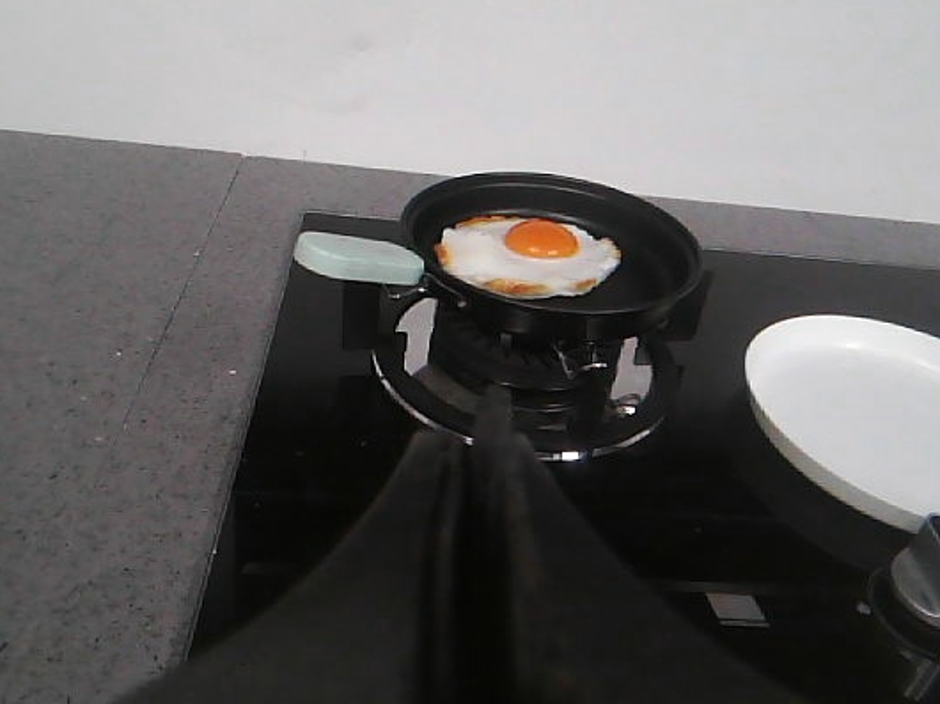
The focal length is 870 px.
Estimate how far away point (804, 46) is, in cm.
69.9
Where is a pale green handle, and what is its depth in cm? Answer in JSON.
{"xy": [341, 256], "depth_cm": 36.7}
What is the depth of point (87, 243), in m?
0.574
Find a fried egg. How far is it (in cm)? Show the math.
Location: (515, 256)
Edges: (435, 249), (617, 265)
Span in pixels = √((617 - 435)² + (265 - 249)²) = 183 px
Actual span ≈ 10.1 cm
Depth = focal length × actual span / span in pixels = 870 × 10.1 / 183 = 48.0 cm
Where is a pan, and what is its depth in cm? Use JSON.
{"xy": [657, 273], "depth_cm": 48.2}
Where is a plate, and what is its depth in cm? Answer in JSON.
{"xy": [900, 422], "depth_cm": 50.8}
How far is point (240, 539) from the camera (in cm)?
38.0
